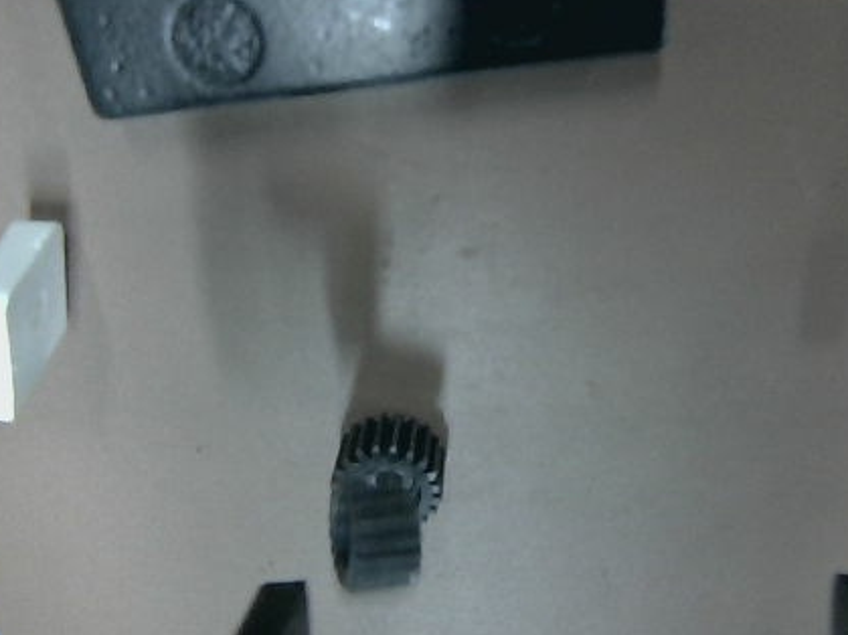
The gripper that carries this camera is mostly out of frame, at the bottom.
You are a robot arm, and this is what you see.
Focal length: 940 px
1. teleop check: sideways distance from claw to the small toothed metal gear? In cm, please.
Left: 3.3 centimeters
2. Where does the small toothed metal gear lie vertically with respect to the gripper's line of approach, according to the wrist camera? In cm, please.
Up: 1.5 centimeters
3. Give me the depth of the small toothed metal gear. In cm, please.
Around 17.9 centimeters
